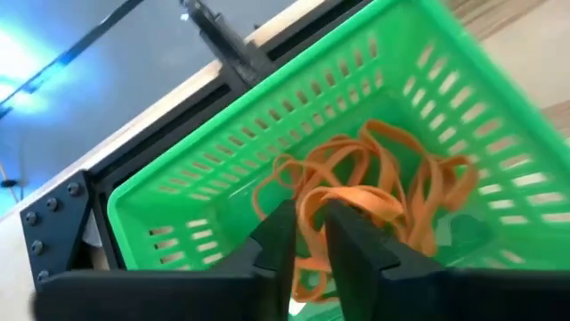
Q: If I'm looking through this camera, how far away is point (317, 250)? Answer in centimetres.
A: 13
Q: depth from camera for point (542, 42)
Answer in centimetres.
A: 13
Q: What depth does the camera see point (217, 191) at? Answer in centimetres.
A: 16
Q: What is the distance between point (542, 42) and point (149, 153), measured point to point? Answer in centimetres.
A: 21
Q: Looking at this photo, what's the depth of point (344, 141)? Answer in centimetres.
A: 14
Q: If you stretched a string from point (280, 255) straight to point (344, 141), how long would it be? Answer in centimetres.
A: 8
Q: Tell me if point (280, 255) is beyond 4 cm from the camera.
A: Yes.
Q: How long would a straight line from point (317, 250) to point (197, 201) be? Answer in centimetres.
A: 7
